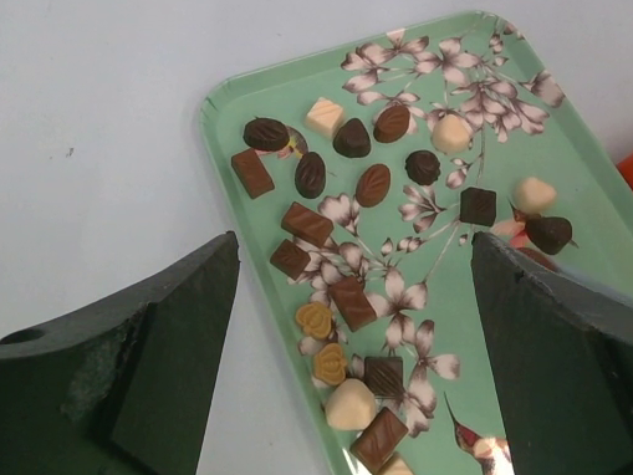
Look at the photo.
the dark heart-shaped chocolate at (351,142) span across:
0.028 m
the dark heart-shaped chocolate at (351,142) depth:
0.386 m
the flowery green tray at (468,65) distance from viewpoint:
0.453 m
